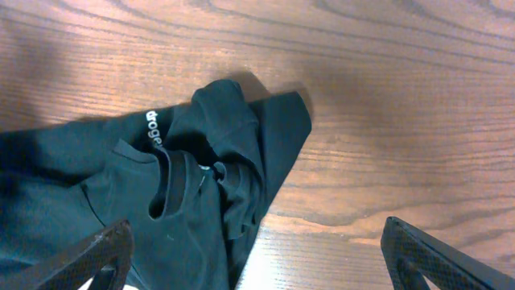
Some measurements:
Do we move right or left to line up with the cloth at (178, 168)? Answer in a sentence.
With the gripper as reference, the cloth at (178, 168) sits to the left.
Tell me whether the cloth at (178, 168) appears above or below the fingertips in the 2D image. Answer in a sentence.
In the 2D image, the cloth at (178, 168) is above the fingertips.
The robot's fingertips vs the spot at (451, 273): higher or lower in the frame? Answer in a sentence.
The robot's fingertips are higher in the frame.
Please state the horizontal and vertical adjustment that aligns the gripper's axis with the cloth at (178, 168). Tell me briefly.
The gripper should go 0.069 m left and 0.046 m down.
